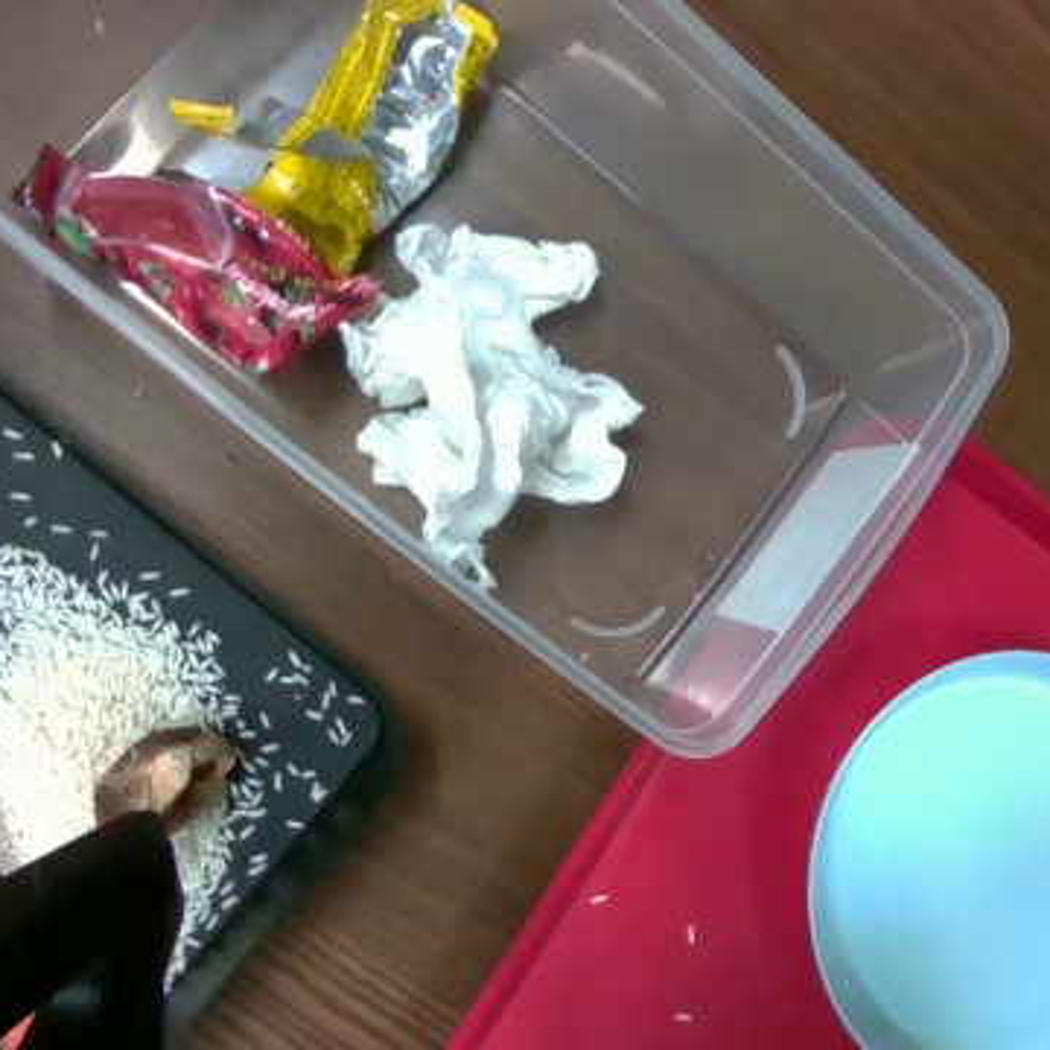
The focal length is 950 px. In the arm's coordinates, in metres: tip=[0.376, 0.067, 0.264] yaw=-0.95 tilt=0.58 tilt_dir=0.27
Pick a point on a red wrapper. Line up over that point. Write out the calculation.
Red wrapper: pixel (191, 249)
Going straight down, the gripper lands at: (478, 674)
Error right in the picture ≈ -0.107 m
Error up in the picture ≈ 0.151 m
Picture right, in the arm's axes = (cos(yaw), sin(yaw)) = (cos(-0.95), sin(-0.95)) = (0.582, -0.813)
Picture up, in the arm's axes = (-sin(yaw), cos(yaw)) = (0.813, 0.582)
Move = error right × picture right + error up × picture up = -0.107 × (0.582, -0.813) + 0.151 × (0.813, 0.582) = (0.060, 0.175) m
Goal = tip + move = (0.376, 0.067) + (0.060, 0.175) = (0.436, 0.242) m
Length of the move = √(0.060² + 0.175²) = 0.185 m
Lined up before the move (within 0.02 m)? 0.185 ≥ 0.02, so no
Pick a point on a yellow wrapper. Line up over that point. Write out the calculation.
Yellow wrapper: pixel (374, 103)
Going straight down, the gripper lands at: (478, 674)
Error right in the picture ≈ -0.046 m
Error up in the picture ≈ 0.210 m
Picture right, in the arm's axes = (cos(yaw), sin(yaw)) = (cos(-0.95), sin(-0.95)) = (0.582, -0.813)
Picture up, in the arm's axes = (-sin(yaw), cos(yaw)) = (0.813, 0.582)
Move = error right × picture right + error up × picture up = -0.046 × (0.582, -0.813) + 0.210 × (0.813, 0.582) = (0.144, 0.160) m
Goal = tip + move = (0.376, 0.067) + (0.144, 0.160) = (0.520, 0.227) m
Length of the move = √(0.144² + 0.160²) = 0.215 m
Lined up before the move (within 0.02 m)? 0.215 ≥ 0.02, so no
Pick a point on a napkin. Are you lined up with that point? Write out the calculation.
Napkin: pixel (491, 395)
Going straight down, the gripper lands at: (478, 674)
Error right in the picture ≈ -0.001 m
Error up in the picture ≈ 0.098 m
Picture right, in the arm's axes = (cos(yaw), sin(yaw)) = (cos(-0.95), sin(-0.95)) = (0.582, -0.813)
Picture up, in the arm's axes = (-sin(yaw), cos(yaw)) = (0.813, 0.582)
Move = error right × picture right + error up × picture up = -0.001 × (0.582, -0.813) + 0.098 × (0.813, 0.582) = (0.079, 0.058) m
Goal = tip + move = (0.376, 0.067) + (0.079, 0.058) = (0.455, 0.125) m
Length of the move = √(0.079² + 0.058²) = 0.098 m
Lined up (within 0.02 m)? 0.098 ≥ 0.02, so no
